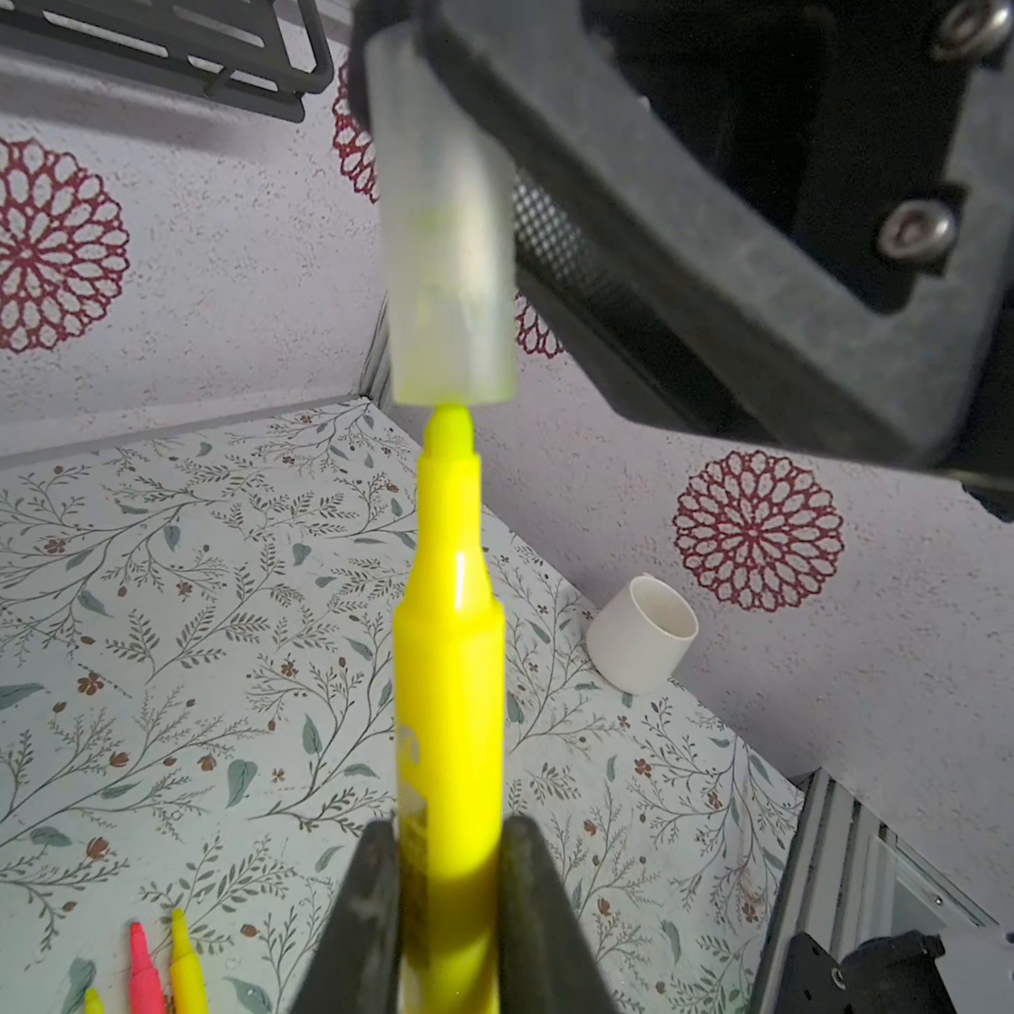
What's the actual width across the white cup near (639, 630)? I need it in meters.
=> The white cup near (639, 630): about 0.119m.
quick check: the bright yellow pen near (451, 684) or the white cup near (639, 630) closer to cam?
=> The bright yellow pen is nearer the lens.
